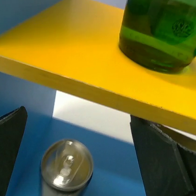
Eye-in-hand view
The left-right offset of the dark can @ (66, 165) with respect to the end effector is 1.2 centimeters left.
